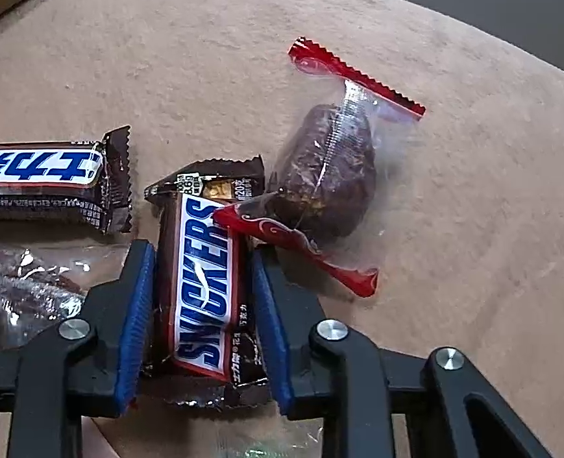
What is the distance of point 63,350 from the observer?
0.069 meters

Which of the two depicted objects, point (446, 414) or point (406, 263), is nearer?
point (446, 414)

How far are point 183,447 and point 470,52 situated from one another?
0.688ft

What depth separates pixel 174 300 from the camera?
0.108 metres

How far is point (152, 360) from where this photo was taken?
10.7 centimetres

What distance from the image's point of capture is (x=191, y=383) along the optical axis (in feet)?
0.355

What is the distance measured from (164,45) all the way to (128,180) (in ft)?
0.249

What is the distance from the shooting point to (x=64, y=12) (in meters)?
0.173

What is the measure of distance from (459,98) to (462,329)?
0.327ft

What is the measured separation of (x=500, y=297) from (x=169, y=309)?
117mm

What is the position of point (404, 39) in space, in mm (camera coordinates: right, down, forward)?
(63, -87, 174)

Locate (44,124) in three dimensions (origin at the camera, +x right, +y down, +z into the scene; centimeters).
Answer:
(-10.2, -4.3, 14.7)

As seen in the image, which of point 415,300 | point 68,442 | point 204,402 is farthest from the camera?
point 415,300

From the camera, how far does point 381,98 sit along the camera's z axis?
13.0 cm

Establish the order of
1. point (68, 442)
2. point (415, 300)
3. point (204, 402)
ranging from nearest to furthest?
point (68, 442) < point (204, 402) < point (415, 300)

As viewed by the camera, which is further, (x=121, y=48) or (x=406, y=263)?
(x=121, y=48)

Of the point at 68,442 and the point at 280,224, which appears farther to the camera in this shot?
the point at 280,224

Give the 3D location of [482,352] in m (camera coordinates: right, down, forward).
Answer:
(0.073, 0.047, 0.127)

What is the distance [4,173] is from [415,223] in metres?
0.149

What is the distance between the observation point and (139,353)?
0.280 ft

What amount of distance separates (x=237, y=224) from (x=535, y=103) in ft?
0.535

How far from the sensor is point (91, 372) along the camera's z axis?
70 millimetres

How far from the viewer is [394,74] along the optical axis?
0.166m
